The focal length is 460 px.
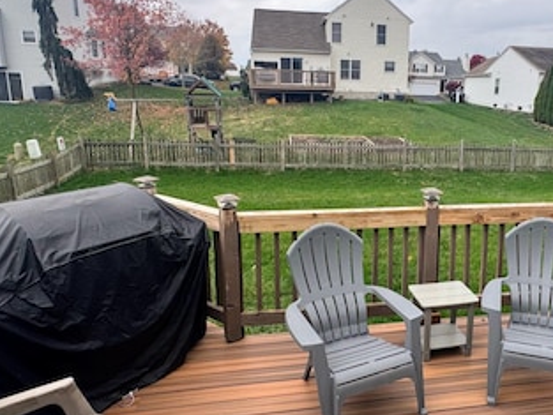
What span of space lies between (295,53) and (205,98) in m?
5.51

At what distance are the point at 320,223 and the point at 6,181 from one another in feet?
26.7

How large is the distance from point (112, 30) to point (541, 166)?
15855mm

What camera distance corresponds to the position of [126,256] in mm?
3156

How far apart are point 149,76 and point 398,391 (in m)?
32.4

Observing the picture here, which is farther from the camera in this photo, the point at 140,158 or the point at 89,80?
the point at 89,80

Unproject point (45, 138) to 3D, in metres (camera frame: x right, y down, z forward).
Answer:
(-7.94, -2.59, 18.67)

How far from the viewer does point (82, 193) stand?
342 centimetres

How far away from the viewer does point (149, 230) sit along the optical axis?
3287 millimetres

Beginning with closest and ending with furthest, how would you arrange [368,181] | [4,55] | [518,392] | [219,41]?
1. [518,392]
2. [368,181]
3. [4,55]
4. [219,41]

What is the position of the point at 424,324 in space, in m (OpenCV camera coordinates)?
(1.15, 0.88, 3.40)

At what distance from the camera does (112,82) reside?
99.8 feet

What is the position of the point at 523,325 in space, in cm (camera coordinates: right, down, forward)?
(181, 86, 309)

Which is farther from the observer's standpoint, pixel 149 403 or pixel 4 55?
pixel 4 55

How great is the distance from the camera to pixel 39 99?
1069 inches

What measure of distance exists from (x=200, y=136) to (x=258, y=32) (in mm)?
12531

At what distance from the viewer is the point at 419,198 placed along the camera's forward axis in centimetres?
960

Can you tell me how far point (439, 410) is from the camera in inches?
111

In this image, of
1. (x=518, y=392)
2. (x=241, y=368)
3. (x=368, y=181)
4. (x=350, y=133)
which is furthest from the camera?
(x=350, y=133)

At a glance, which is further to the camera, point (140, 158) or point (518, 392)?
point (140, 158)

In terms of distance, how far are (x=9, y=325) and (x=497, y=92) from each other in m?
35.2

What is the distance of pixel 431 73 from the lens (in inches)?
1638

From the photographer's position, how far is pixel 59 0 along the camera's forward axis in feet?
88.7
